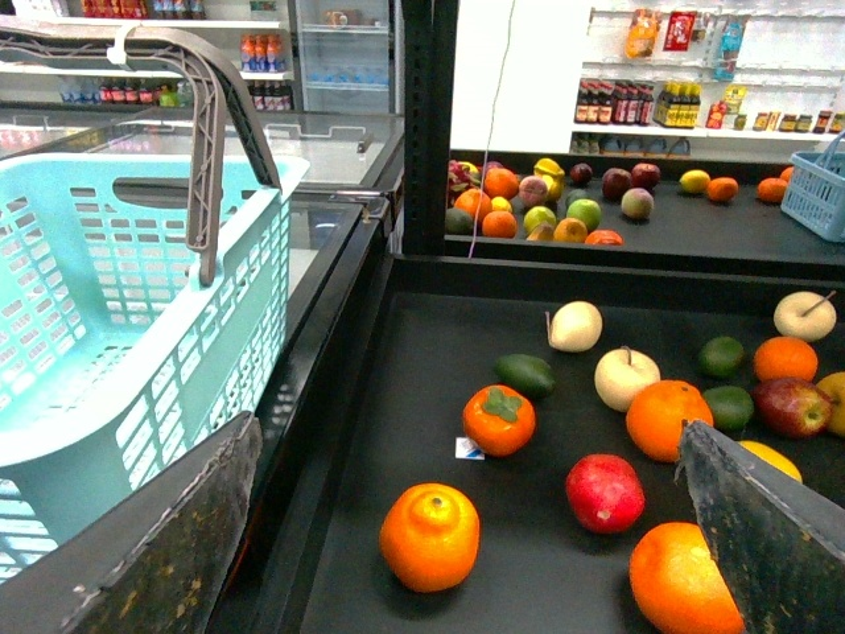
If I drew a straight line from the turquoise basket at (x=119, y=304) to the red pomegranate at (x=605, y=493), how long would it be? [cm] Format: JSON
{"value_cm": 52.9}

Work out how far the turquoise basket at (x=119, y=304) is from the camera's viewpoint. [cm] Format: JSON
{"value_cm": 54.5}

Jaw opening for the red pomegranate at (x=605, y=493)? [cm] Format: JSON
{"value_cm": 7.3}

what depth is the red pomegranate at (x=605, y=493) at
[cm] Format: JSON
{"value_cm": 51.4}

